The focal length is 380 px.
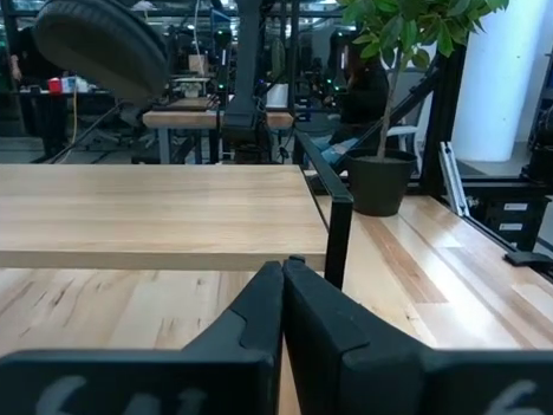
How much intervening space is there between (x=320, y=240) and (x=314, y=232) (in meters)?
0.012

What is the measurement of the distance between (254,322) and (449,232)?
0.608 meters

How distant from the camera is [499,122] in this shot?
3.200m

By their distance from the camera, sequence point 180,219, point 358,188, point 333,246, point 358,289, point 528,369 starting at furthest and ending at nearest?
1. point 358,188
2. point 358,289
3. point 180,219
4. point 333,246
5. point 528,369

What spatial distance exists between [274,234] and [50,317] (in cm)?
28.0

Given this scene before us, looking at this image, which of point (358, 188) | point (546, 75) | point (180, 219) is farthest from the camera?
point (546, 75)

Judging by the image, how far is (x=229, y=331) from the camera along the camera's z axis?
6.3 centimetres

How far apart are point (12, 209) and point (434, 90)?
68.3 cm

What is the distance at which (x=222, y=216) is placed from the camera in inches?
9.95

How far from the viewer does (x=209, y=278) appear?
44.8 centimetres

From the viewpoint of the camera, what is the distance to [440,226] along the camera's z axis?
2.070 feet

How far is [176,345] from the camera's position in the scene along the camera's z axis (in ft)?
1.108

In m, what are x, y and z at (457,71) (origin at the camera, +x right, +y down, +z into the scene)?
(0.314, -0.236, 0.686)

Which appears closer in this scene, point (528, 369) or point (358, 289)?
point (528, 369)

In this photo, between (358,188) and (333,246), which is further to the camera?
(358,188)

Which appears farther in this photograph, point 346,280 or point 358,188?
point 358,188

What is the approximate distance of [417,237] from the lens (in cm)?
58.5

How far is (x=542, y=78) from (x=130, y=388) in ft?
13.179

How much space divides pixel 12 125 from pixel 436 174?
12.672ft

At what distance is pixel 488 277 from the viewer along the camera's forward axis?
48.2 cm

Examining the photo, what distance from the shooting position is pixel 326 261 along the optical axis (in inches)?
8.22

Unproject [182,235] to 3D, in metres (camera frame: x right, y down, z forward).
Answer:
(-0.056, 0.017, 0.223)

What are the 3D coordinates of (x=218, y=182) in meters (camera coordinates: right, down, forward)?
(-0.050, -0.021, 0.323)
